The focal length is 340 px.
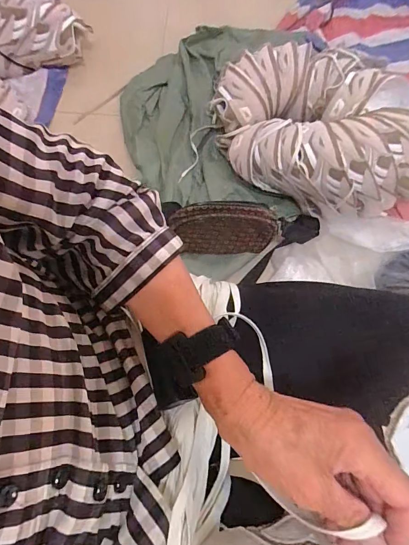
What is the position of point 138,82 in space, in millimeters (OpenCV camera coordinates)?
(-213, -579, 1021)

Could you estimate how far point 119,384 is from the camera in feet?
0.920

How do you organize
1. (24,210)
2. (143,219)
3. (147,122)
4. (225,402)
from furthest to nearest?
(147,122) → (143,219) → (225,402) → (24,210)

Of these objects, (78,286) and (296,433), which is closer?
(296,433)

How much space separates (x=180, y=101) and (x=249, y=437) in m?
0.989

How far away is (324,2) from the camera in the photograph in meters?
1.135

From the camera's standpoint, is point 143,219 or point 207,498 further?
point 207,498

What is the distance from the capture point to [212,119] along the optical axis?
3.037 ft

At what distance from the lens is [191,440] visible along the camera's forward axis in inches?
11.42

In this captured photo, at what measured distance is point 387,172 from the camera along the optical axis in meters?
0.793

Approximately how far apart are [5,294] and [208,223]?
55.4 cm

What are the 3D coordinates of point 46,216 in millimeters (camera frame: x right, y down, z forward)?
(-107, -38, 215)

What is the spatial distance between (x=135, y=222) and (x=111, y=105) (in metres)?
0.923

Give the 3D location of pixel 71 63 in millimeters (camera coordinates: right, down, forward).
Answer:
(-440, -677, 1049)

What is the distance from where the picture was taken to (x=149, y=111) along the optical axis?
0.976 m

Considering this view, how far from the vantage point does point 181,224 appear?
0.699 meters

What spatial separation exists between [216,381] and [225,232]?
53.0 centimetres

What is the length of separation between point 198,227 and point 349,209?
0.361 meters

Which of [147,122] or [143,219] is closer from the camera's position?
[143,219]

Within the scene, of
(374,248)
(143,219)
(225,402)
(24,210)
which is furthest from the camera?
(374,248)

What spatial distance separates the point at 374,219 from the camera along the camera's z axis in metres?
0.863

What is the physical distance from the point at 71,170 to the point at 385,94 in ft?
3.291

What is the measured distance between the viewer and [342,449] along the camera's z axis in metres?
0.213
